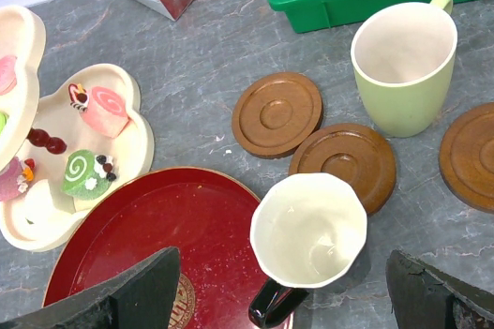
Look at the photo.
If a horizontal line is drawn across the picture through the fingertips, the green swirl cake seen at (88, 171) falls above it.
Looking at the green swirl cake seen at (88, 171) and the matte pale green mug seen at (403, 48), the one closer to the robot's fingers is the matte pale green mug.
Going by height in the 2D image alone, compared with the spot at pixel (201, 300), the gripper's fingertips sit higher.
